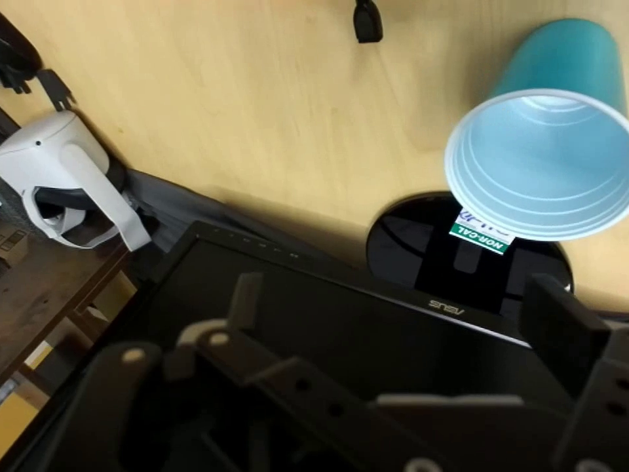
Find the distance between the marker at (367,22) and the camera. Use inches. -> 13.7in
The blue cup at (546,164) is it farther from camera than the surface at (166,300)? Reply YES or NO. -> NO
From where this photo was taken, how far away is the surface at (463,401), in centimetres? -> 9.6cm
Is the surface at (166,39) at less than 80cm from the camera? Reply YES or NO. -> YES
